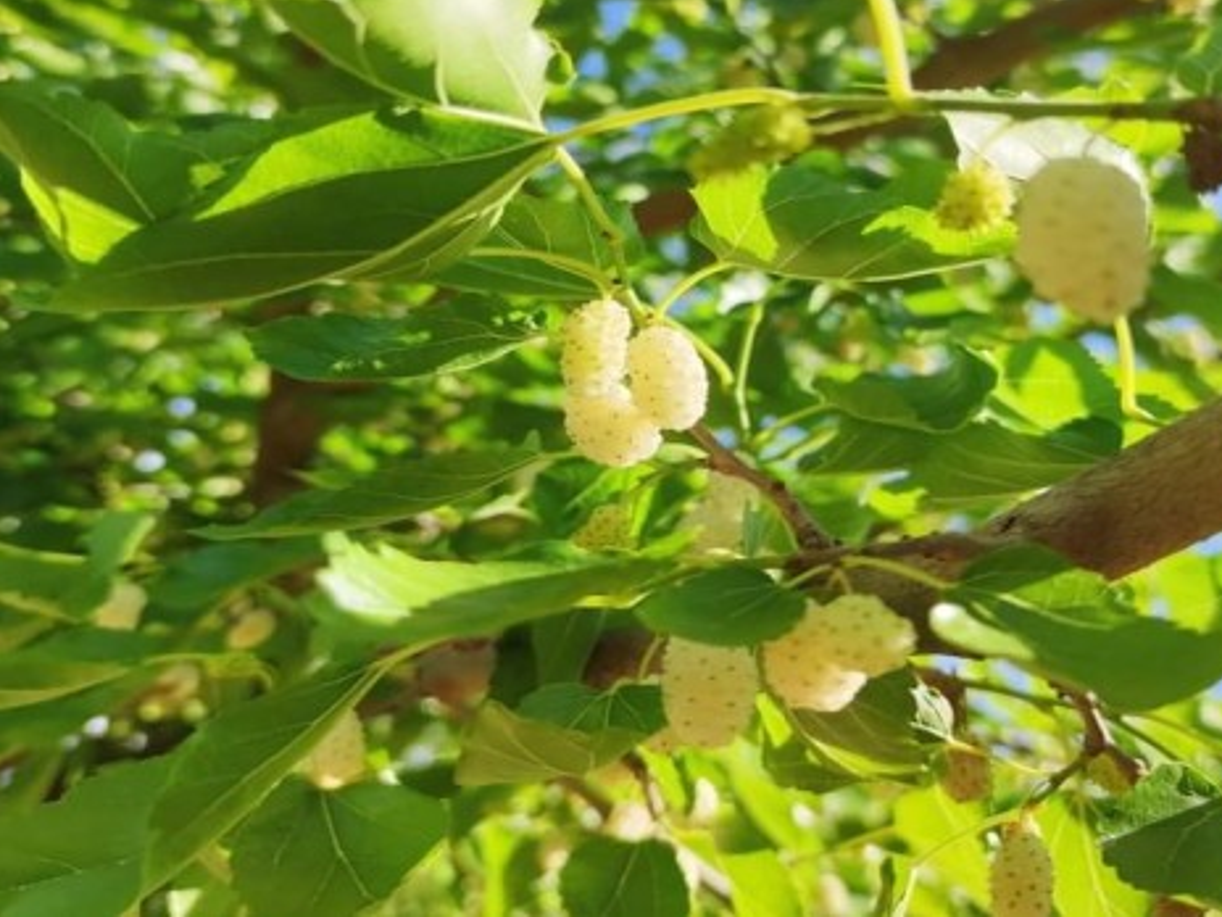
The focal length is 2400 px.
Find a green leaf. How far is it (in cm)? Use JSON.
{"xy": [319, 214], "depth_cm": 32.5}
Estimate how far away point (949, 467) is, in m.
0.40
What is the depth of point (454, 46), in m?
0.32
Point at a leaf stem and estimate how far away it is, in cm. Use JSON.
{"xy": [678, 109], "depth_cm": 32.2}
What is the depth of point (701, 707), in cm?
38.1
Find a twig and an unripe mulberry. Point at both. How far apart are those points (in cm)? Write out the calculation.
Twig: at (770, 488), depth ≈ 39.8 cm
Unripe mulberry: at (1086, 235), depth ≈ 30.9 cm
Gap across the image ≈ 5.4 cm
Depth gap = 39.8 - 30.9 = 8.9 cm
Straight-line distance = sqrt(gap across the image^2 + depth gap^2) = sqrt(5.4^2 + 8.9^2) = 10.4 cm
